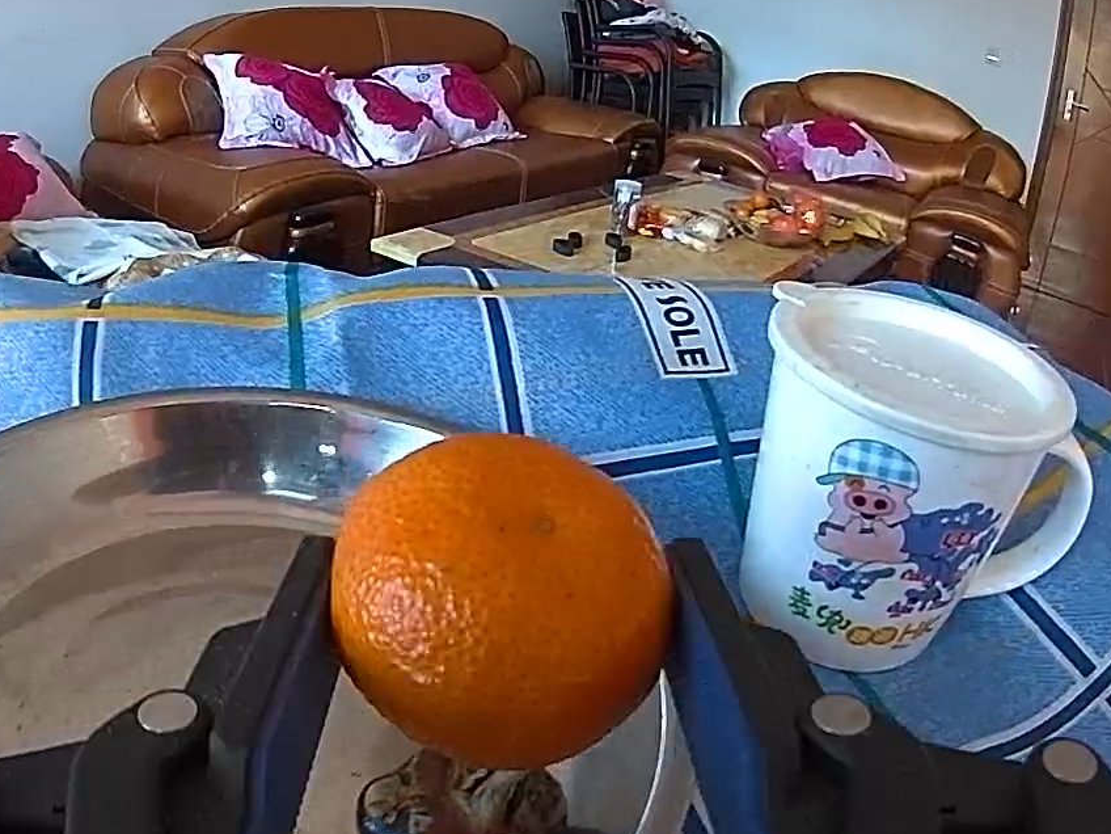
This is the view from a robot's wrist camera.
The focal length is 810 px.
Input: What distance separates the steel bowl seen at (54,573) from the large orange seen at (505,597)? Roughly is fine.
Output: 0.20 meters
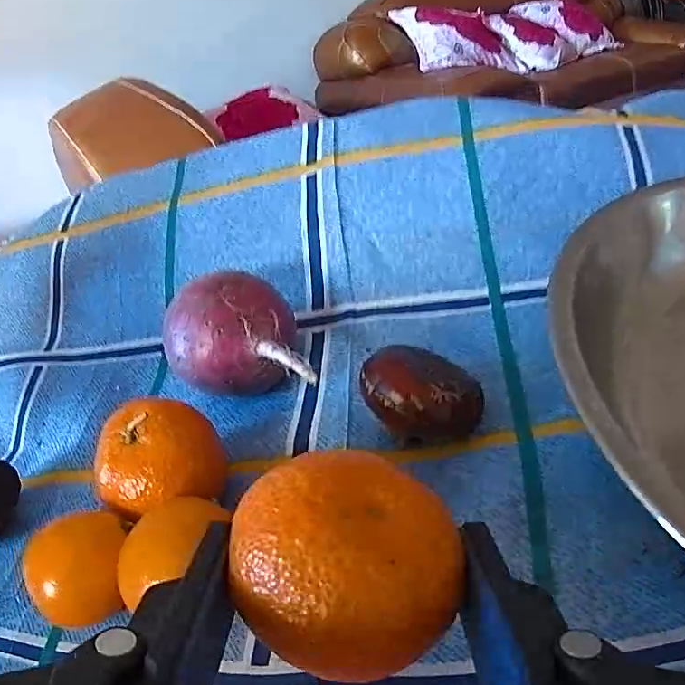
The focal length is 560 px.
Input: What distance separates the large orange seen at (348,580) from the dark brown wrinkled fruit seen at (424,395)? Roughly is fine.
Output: 0.09 meters
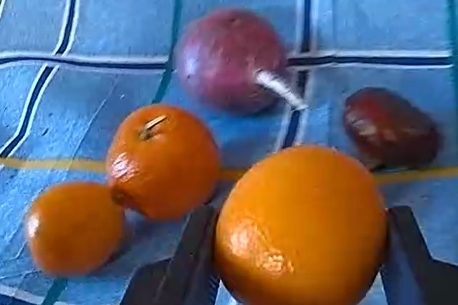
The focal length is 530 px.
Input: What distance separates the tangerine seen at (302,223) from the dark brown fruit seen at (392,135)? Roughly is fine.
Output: 0.10 meters
